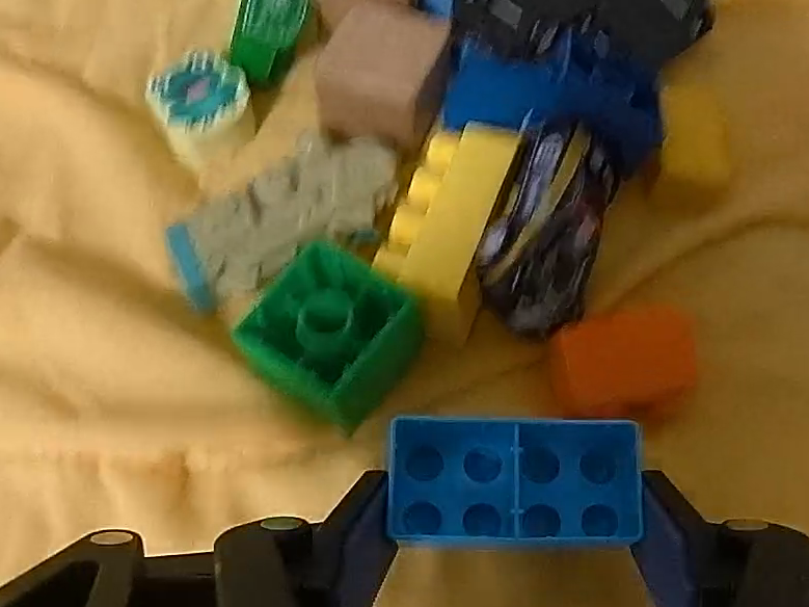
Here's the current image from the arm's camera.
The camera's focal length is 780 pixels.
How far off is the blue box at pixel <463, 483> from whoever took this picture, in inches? Looks like 5 inches.
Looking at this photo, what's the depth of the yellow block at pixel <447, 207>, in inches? About 7 inches from the camera.
